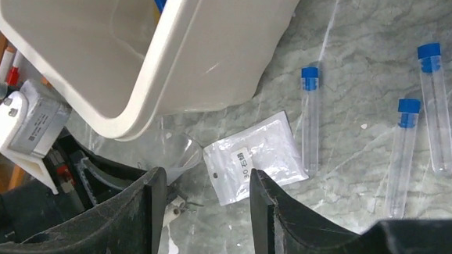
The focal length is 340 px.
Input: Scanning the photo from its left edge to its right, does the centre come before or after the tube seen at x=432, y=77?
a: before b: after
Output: a
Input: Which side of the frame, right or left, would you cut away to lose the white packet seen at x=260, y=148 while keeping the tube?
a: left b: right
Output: a
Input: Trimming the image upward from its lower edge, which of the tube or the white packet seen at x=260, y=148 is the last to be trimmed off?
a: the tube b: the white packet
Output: a
